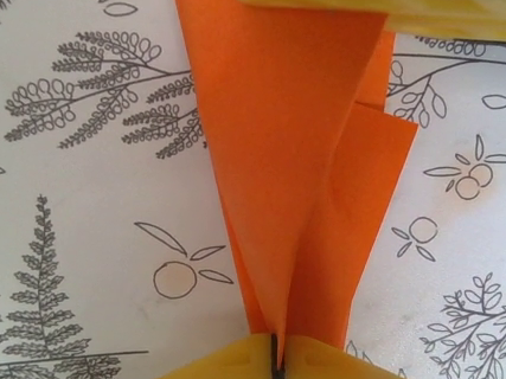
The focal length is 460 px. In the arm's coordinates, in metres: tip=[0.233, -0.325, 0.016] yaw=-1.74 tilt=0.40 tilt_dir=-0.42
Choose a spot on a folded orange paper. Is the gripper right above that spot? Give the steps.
Folded orange paper: pixel (290, 142)
Where the gripper would land: (276, 352)
Gap right in the picture ≈ 0.002 m
Gap up in the picture ≈ 0.043 m
Picture right, in the arm's axes = (cos(yaw), sin(yaw)) = (cos(-1.74), sin(-1.74)) = (-0.168, -0.986)
Picture up, in the arm's axes = (-sin(yaw), cos(yaw)) = (0.986, -0.168)
Move = gap right × picture right + gap up × picture up = 0.002 × (-0.168, -0.986) + 0.043 × (0.986, -0.168) = (0.042, -0.009) m
Target = tip + move = (0.233, -0.325) + (0.042, -0.009) = (0.275, -0.334) m
Length of the move = √(0.042² + (-0.009)²) = 0.043 m
Lined up (within 0.02 m)? 0.043 ≥ 0.02, so no
